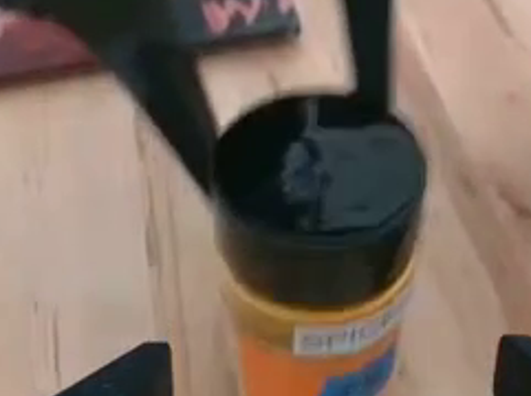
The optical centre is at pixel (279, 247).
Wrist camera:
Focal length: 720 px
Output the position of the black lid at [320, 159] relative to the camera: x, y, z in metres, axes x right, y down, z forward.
[0.009, -0.018, 0.149]
